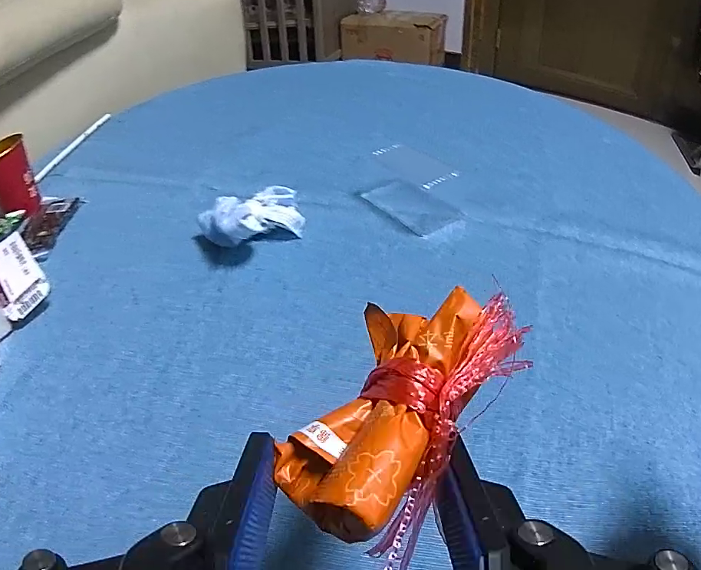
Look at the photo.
direct distance the blue tablecloth @ (x=582, y=273)–the point at (x=452, y=227): 105 millimetres
can see the crumpled white tissue: yes
the point at (x=636, y=101) vs the point at (x=465, y=485) closest: the point at (x=465, y=485)
